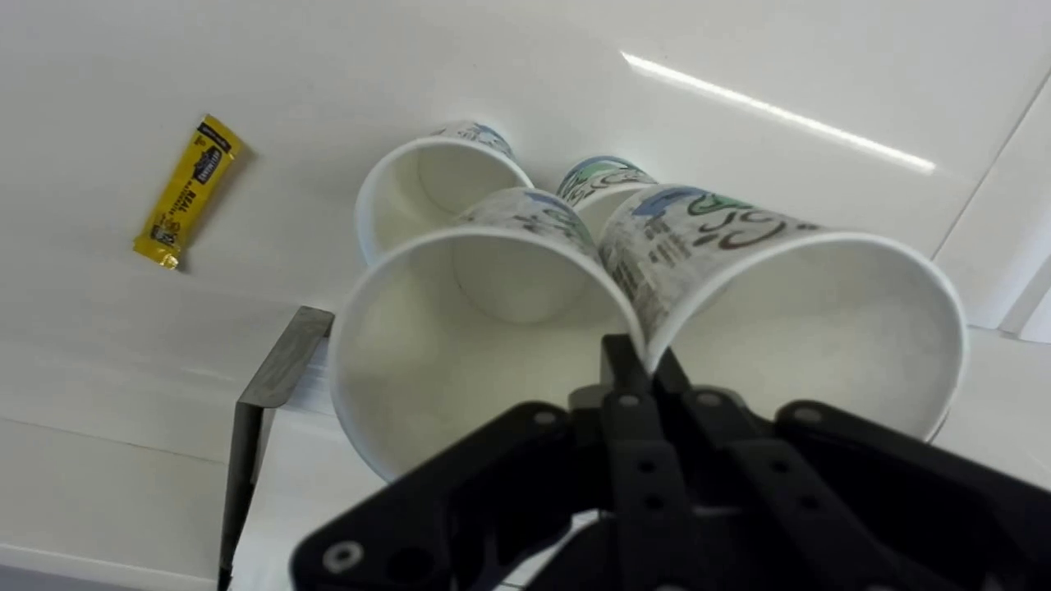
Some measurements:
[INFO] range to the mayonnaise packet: 36 centimeters
